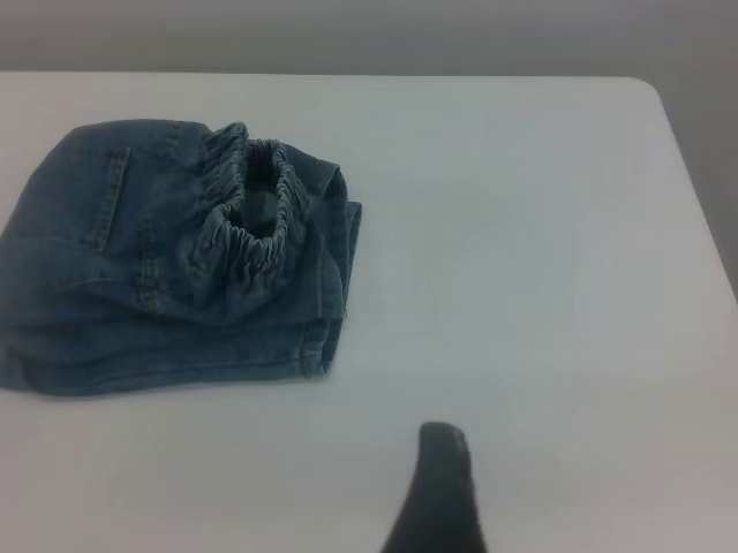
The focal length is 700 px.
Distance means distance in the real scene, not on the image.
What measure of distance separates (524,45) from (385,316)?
43.2 centimetres

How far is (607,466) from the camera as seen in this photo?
0.450 meters

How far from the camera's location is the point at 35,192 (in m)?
0.586

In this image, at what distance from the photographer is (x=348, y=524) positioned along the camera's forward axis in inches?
16.72

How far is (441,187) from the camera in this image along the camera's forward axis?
2.055 ft

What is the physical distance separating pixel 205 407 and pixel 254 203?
16.9 centimetres

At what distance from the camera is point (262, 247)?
1.518ft

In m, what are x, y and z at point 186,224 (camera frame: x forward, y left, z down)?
(0.530, 0.134, -0.044)

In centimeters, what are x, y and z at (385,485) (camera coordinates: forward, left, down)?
(44.0, -1.4, 12.7)

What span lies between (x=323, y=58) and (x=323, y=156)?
0.704 feet

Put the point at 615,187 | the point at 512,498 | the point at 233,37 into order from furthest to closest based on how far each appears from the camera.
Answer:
the point at 233,37 > the point at 615,187 > the point at 512,498

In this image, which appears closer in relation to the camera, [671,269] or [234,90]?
[671,269]

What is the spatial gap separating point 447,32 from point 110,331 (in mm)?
510

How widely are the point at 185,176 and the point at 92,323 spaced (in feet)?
0.435

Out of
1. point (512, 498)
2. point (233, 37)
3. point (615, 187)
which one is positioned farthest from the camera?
point (233, 37)

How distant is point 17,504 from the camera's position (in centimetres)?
43.4

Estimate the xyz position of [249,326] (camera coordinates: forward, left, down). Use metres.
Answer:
(0.507, 0.082, 0.032)

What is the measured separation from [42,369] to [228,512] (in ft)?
0.559

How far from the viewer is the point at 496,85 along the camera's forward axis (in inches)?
28.68

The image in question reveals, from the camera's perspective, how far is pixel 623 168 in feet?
2.091

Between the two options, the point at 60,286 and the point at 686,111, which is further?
the point at 686,111

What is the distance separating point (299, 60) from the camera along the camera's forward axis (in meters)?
0.823

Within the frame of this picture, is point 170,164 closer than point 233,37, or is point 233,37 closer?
point 170,164
